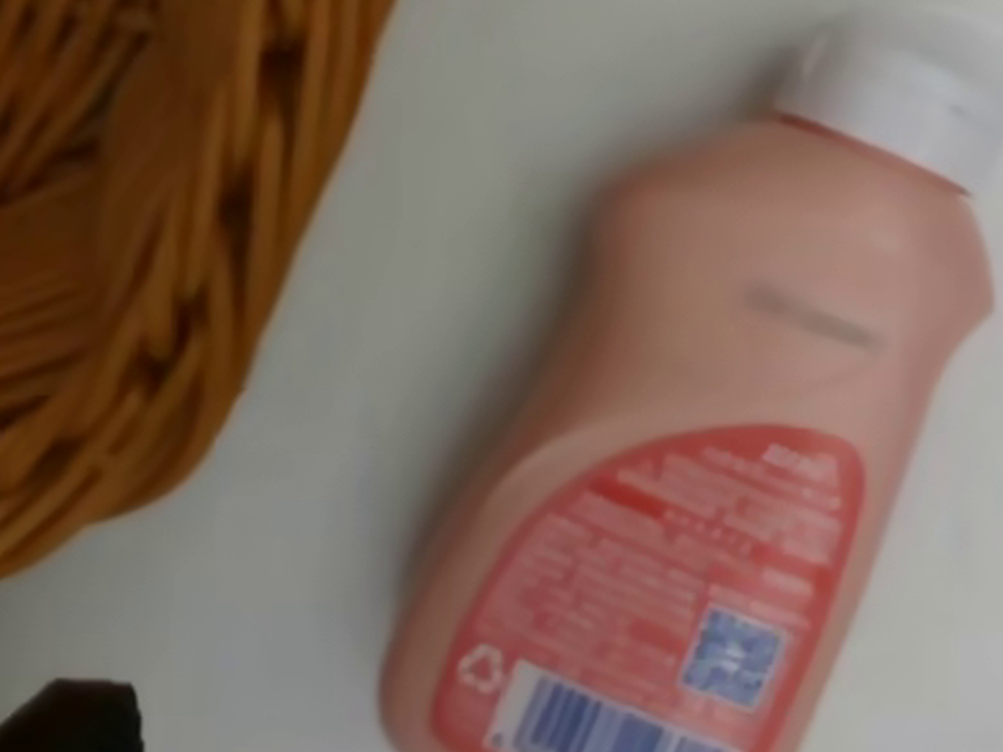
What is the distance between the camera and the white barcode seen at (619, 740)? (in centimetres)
That's 18.3cm.

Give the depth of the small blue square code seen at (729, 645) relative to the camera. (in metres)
Maybe 0.182m.

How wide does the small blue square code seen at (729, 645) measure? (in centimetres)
About 1.0cm.

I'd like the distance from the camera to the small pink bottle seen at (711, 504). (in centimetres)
The camera is 18.0cm from the small pink bottle seen at (711, 504).

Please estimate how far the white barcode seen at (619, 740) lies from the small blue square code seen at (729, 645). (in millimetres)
About 17mm apart.

